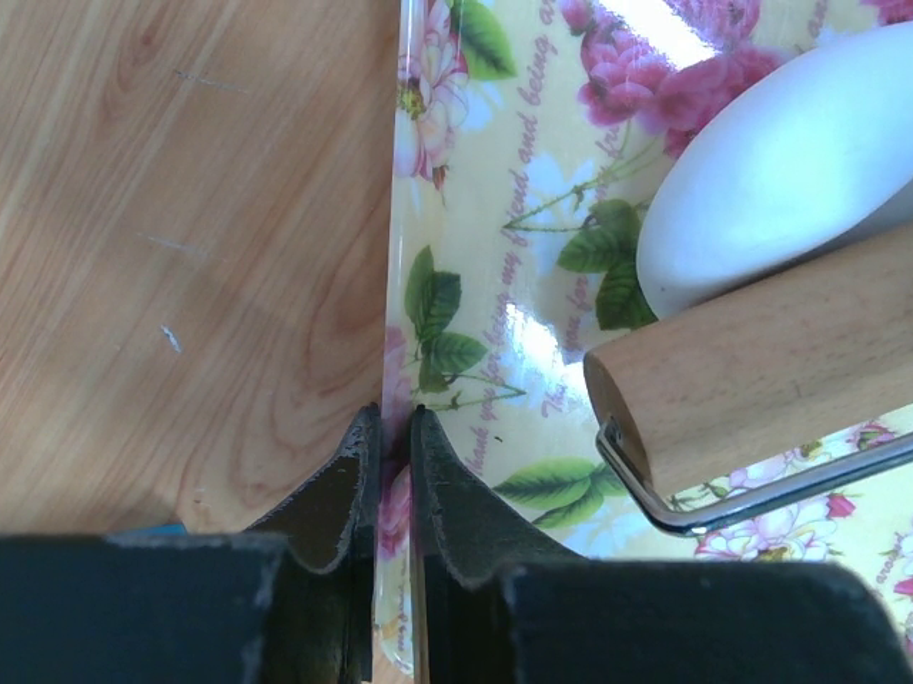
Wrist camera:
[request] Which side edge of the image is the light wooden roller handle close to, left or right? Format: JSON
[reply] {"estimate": "right"}
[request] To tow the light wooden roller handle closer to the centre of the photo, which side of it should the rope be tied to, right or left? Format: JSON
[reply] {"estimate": "left"}
